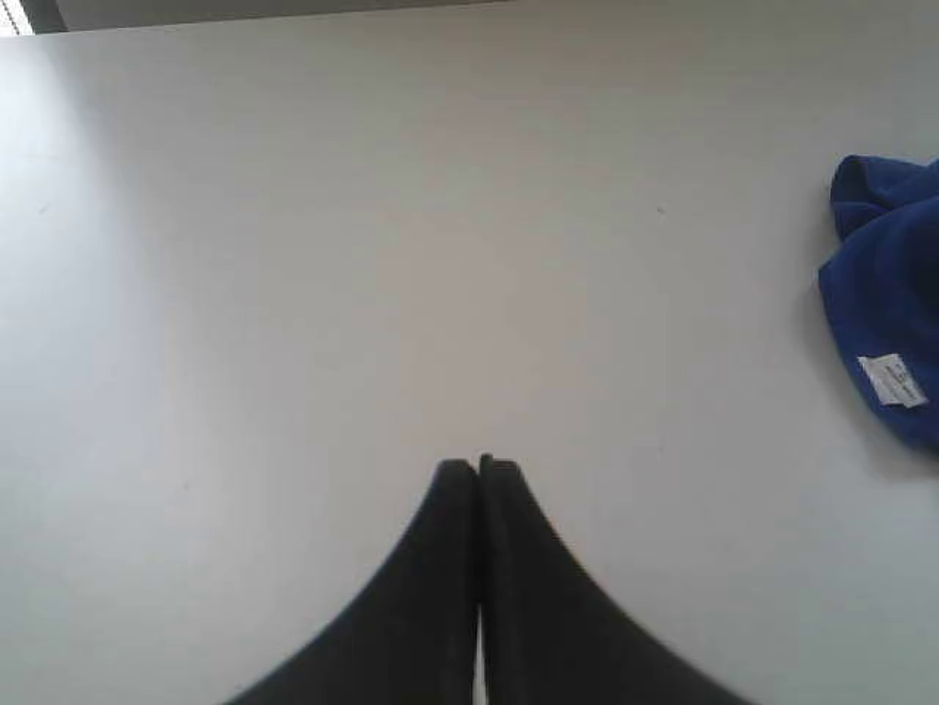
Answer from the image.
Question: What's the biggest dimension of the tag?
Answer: 25mm.

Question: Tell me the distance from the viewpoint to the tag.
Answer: 292mm.

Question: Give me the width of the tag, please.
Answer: 16mm.

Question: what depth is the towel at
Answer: 311mm.

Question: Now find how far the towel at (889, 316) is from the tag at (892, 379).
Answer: 33mm.

